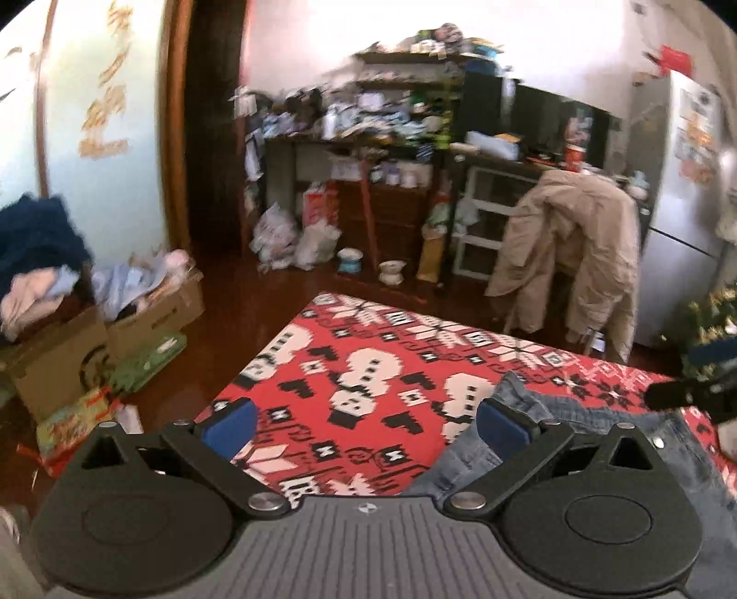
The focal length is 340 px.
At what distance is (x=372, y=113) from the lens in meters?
1.705

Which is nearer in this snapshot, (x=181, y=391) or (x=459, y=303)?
(x=181, y=391)

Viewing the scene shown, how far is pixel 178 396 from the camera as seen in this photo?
1.033 metres

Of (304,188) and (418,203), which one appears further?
(304,188)

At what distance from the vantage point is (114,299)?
3.341 feet

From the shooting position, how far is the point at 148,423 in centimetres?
91.1

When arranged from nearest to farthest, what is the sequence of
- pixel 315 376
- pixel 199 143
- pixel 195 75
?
1. pixel 315 376
2. pixel 195 75
3. pixel 199 143

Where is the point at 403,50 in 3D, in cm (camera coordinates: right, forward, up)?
(19.8, 148.4, 153.0)

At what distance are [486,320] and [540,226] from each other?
636mm

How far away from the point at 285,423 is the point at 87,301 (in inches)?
39.86

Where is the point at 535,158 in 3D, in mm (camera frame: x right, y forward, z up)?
(859, 1465, 839)

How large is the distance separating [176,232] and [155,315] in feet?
2.027

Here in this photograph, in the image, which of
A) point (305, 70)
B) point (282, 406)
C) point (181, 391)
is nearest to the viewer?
point (282, 406)

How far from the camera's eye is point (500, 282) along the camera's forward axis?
1256 millimetres

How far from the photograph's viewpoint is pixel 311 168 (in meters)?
2.172

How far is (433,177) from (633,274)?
112.4 cm

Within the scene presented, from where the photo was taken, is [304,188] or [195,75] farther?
[304,188]

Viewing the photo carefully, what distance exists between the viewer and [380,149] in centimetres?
164.8

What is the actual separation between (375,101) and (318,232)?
878 mm

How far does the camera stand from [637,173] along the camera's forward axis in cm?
114.2

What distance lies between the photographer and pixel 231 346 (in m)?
1.302

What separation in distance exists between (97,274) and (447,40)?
2.065m

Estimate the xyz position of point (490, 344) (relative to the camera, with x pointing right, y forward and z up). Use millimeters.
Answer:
(189, 508, -34)
